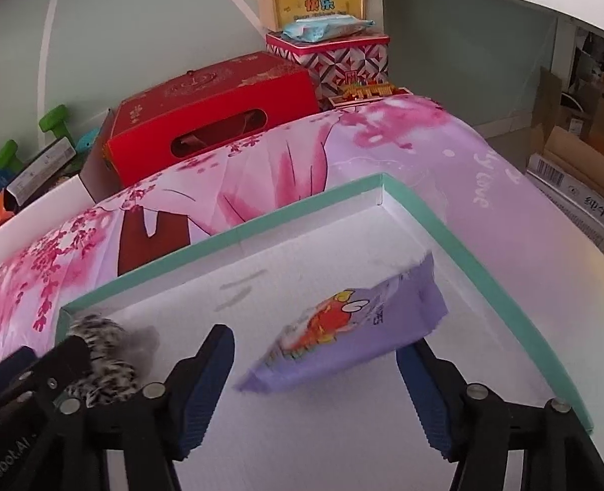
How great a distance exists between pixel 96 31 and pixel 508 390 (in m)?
0.796

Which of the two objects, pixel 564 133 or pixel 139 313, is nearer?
pixel 139 313

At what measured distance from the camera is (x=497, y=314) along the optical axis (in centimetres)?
15.2

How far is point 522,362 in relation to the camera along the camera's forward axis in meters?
0.135

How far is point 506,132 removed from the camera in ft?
3.640

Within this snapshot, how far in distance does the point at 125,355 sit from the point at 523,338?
255 millimetres

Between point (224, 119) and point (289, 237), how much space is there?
0.927ft

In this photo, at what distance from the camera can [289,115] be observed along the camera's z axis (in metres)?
0.454

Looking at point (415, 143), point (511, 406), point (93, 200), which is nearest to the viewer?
point (511, 406)

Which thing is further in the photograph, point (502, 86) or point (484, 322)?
point (502, 86)

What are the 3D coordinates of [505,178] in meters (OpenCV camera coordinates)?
(0.200, -0.067, 0.252)

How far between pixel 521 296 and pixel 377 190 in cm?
13.7

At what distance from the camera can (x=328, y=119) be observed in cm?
36.0

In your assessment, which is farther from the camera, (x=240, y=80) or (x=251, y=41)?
(x=251, y=41)

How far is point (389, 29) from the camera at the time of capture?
653mm

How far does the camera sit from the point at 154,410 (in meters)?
0.065

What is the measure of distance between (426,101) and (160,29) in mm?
538

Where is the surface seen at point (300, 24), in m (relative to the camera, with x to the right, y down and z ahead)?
(-0.005, -0.381, 0.433)

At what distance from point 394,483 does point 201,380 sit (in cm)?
11.6

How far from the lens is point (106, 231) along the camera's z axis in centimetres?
29.0

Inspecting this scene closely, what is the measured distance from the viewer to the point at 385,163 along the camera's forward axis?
284mm

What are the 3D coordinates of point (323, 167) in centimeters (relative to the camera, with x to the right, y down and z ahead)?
(2.1, -7.6, 29.5)

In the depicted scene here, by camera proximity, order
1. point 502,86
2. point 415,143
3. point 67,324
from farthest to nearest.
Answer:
point 502,86
point 415,143
point 67,324
